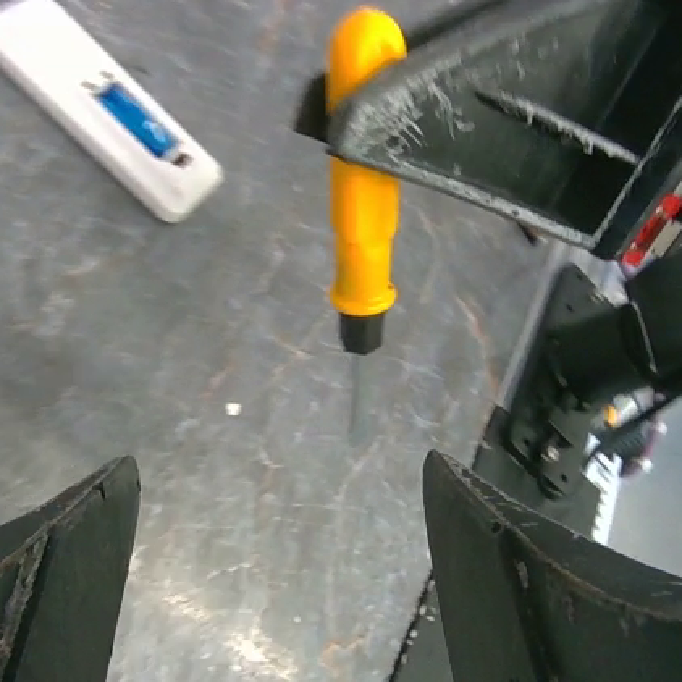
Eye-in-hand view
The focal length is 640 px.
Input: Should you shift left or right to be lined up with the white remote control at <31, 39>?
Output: Easy: left.
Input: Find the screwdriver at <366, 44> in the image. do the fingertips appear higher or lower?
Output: The fingertips are lower in the image.
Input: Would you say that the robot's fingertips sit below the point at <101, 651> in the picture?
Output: No.
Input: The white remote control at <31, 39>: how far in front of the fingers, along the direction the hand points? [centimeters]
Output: Approximately 24.9 centimeters.
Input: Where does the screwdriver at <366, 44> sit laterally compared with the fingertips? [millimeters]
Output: Roughly 19 millimeters right for the screwdriver at <366, 44>.
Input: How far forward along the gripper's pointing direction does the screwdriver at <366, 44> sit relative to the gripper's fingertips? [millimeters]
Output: I'd say 61 millimeters.
